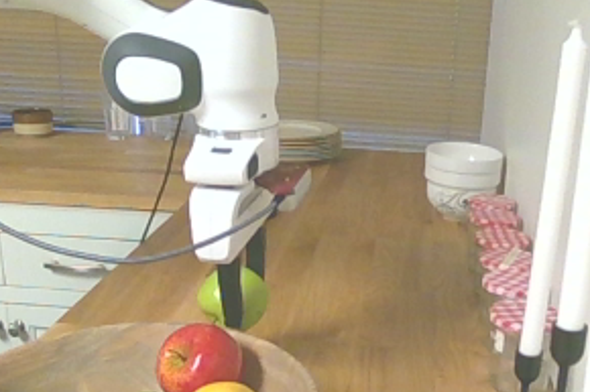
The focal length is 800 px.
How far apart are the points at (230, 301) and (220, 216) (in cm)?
12.8
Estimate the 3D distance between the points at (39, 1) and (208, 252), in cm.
34.6
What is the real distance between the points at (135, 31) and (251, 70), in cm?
12.1
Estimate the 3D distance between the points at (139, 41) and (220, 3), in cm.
9.0
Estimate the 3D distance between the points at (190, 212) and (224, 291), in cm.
11.7
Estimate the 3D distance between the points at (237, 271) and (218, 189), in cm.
10.6
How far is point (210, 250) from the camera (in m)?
0.79
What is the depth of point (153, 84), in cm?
78.5
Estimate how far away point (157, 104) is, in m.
0.79
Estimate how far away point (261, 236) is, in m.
0.93
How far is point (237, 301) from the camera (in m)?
0.87
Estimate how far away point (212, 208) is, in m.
0.78
